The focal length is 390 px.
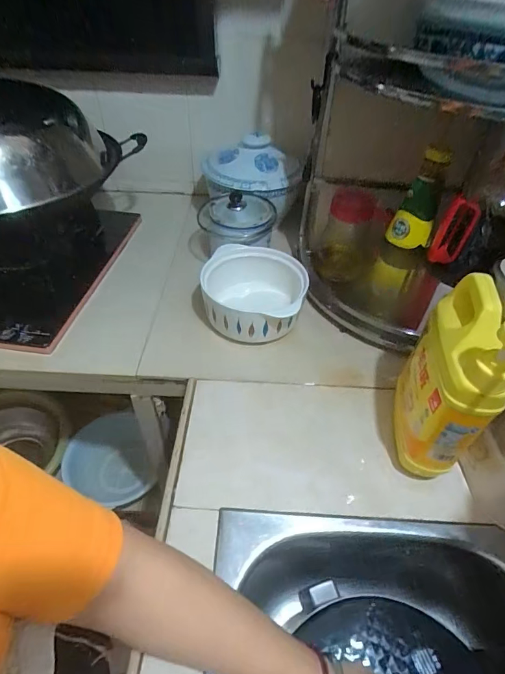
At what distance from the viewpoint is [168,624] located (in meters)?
0.28

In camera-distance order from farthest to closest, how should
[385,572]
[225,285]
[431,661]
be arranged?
[225,285] → [385,572] → [431,661]

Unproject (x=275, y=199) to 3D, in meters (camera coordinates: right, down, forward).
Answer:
(0.045, -0.269, 0.752)

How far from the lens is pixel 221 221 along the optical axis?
696 mm

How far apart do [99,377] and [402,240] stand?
1.638 feet

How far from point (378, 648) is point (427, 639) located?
0.06 meters

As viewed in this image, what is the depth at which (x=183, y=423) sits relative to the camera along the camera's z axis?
526mm

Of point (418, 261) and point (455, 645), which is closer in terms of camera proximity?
point (455, 645)

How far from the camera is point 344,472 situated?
1.603 ft

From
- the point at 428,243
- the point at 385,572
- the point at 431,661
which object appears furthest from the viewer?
the point at 428,243

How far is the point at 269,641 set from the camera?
0.30 metres

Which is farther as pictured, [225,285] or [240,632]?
[225,285]

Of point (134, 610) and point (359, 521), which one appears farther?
point (359, 521)

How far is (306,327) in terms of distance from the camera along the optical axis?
2.172ft

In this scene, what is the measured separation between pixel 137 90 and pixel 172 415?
65.8 centimetres

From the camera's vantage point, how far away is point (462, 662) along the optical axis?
411mm

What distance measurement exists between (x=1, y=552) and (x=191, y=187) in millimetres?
877

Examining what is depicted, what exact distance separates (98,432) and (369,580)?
84.7cm

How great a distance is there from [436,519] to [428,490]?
3.4 centimetres

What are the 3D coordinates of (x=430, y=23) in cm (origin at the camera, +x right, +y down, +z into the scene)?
(17.9, -31.5, 38.8)

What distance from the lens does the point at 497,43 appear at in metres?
0.37

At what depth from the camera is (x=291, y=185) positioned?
742 mm

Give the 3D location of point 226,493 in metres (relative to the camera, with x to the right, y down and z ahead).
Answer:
(-0.031, 0.187, 0.462)
